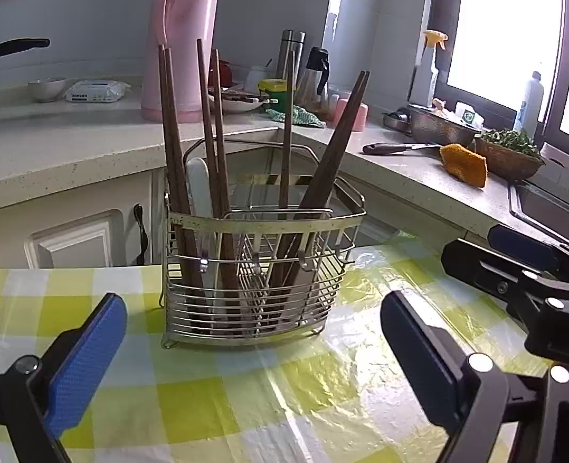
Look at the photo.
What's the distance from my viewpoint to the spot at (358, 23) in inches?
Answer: It's roughly 34.5 inches from the lens.
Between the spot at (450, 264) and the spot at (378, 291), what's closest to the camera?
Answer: That's the spot at (450, 264).
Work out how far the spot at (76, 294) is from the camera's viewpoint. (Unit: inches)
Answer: It's about 11.5 inches away.
